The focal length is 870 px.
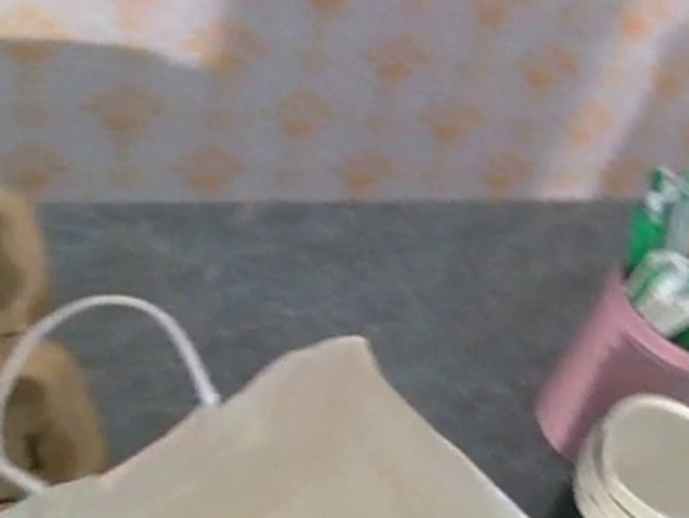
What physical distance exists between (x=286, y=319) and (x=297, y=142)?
6.23 inches

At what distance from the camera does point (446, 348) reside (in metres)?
0.73

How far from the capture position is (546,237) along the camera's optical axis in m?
0.85

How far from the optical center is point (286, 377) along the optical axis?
350 millimetres

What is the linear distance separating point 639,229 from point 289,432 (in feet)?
1.05

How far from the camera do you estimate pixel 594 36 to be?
749 millimetres

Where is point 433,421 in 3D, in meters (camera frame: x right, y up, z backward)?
(0.069, -0.125, -0.674)

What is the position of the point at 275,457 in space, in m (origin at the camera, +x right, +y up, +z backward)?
(-0.029, -0.085, -0.380)

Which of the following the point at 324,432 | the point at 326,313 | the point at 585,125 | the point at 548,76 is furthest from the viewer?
the point at 585,125

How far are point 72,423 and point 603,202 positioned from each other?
639mm

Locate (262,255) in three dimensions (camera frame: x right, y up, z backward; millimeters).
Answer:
(-69, 3, -751)

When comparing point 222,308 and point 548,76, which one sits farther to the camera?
point 548,76

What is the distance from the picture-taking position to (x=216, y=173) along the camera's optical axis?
0.76 meters

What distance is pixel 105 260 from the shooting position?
0.71 meters

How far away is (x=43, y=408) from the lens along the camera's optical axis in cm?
46.6

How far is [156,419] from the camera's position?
0.62 metres

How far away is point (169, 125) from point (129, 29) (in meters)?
0.10

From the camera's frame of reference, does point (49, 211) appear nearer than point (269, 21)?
No

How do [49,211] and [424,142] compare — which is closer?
[49,211]

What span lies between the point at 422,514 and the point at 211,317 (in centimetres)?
38.3

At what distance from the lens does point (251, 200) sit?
0.80 metres

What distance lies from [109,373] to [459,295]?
0.30 m

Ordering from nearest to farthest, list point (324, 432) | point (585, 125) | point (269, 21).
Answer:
point (324, 432)
point (269, 21)
point (585, 125)
